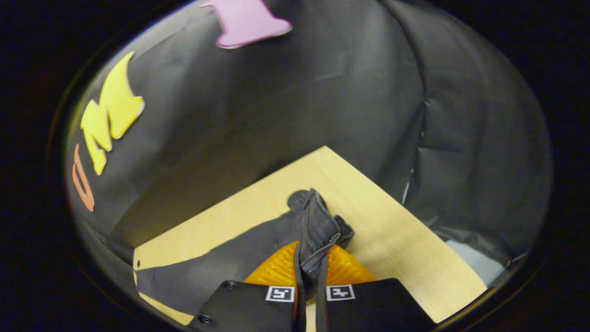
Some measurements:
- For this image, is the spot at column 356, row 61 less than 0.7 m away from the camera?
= Yes.
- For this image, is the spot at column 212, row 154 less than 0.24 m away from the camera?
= No.
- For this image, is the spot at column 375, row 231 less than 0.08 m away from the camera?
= No.
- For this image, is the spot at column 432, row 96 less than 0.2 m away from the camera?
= No.
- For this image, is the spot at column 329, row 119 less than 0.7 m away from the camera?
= Yes.
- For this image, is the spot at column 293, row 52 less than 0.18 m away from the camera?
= No.
